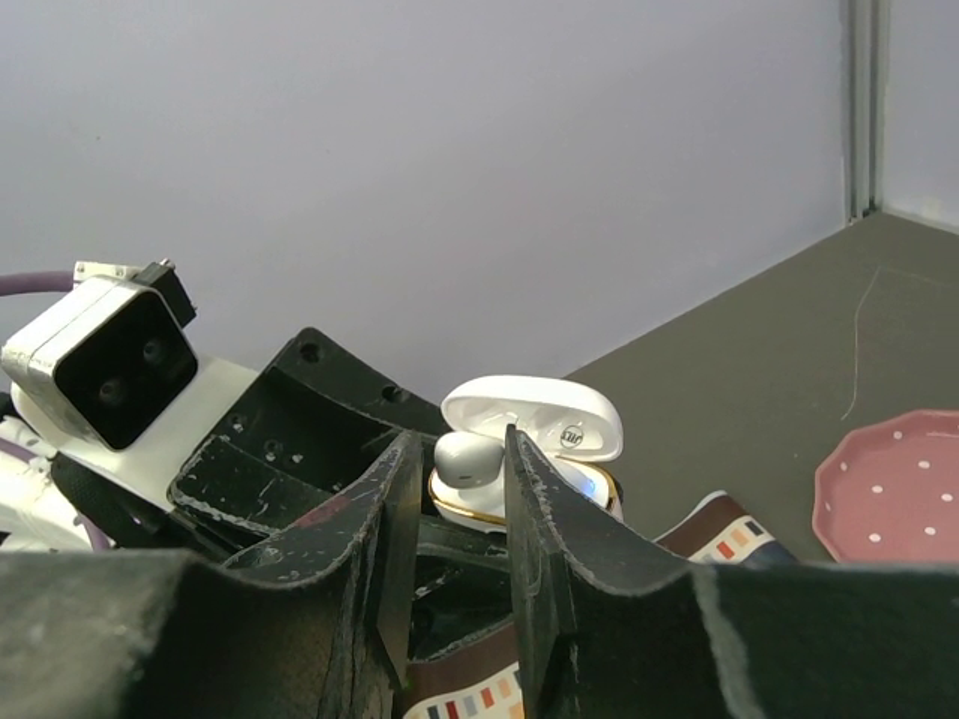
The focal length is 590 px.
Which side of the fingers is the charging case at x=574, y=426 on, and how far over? Right 2.9 cm.
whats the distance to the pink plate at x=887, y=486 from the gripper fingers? 42.9 cm.
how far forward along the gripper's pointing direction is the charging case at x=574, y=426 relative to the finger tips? 0.8 cm.
